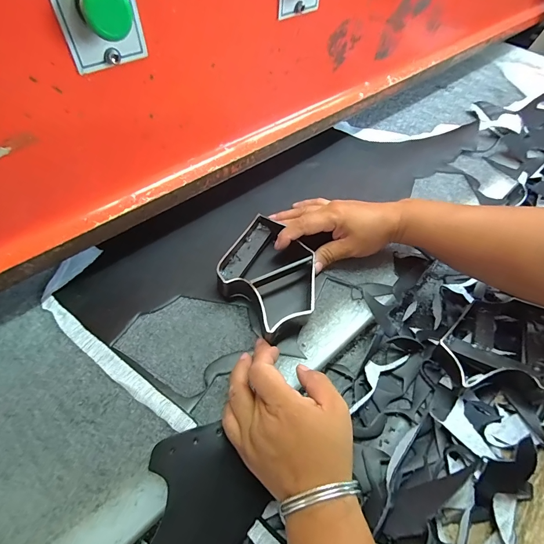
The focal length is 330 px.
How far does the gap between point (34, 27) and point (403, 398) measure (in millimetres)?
447

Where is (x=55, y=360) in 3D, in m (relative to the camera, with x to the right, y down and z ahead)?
(-0.210, 0.086, 0.323)

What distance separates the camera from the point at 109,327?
34.5cm

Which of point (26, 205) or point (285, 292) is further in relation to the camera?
point (285, 292)

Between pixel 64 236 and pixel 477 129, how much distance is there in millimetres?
679

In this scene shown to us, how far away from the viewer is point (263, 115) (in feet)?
1.406

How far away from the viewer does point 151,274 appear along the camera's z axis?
1.271 feet

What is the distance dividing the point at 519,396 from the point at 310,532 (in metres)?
0.259

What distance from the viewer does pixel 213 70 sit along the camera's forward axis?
13.49 inches

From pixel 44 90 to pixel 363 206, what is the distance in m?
0.317

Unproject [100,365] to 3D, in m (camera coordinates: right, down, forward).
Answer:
(-0.167, 0.090, 0.323)

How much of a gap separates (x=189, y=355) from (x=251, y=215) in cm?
21.0

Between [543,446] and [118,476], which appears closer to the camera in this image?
[118,476]

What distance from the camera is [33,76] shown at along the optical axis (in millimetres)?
246

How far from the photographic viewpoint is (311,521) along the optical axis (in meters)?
0.233

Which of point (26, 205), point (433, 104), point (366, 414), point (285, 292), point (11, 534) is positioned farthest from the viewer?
point (433, 104)

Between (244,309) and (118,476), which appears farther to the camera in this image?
(244,309)

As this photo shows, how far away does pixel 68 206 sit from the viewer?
12.74 inches

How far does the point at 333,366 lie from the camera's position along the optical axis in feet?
1.225

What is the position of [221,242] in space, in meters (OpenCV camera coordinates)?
(-0.065, -0.038, 0.429)

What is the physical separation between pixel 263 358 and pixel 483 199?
43.3cm

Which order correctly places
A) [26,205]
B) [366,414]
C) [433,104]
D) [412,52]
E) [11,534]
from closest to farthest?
[11,534]
[26,205]
[366,414]
[433,104]
[412,52]

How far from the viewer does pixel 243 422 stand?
275mm
